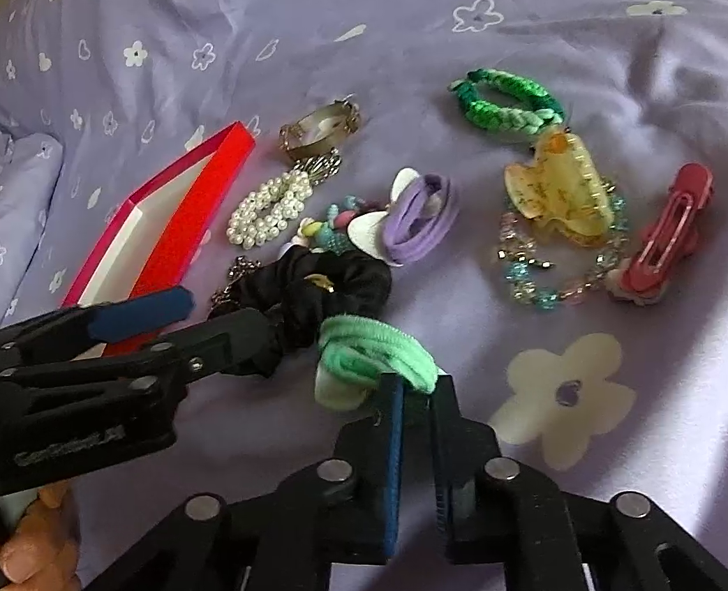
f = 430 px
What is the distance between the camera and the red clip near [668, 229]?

114 millimeters

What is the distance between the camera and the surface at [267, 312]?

179 millimeters

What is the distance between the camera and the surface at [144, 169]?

521 millimeters

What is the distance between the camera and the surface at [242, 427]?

158 millimeters

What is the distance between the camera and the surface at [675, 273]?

109 millimeters

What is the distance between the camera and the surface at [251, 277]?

196 millimeters

